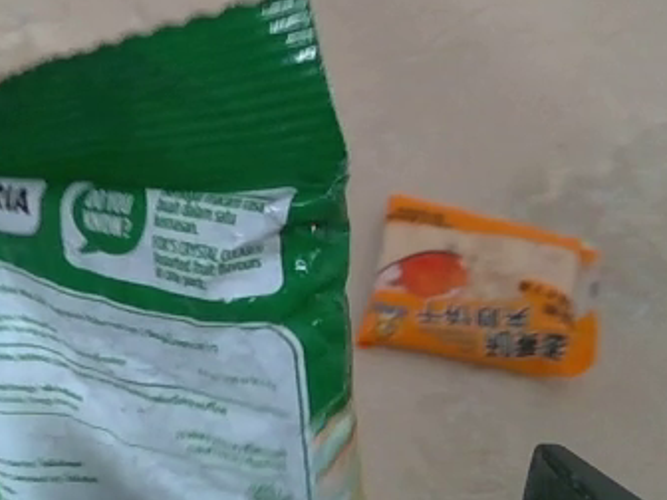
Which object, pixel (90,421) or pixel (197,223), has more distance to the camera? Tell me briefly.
Farther: pixel (90,421)
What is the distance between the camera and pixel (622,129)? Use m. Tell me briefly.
Approximately 0.424 m.
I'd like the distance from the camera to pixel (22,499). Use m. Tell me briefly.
About 0.110 m.
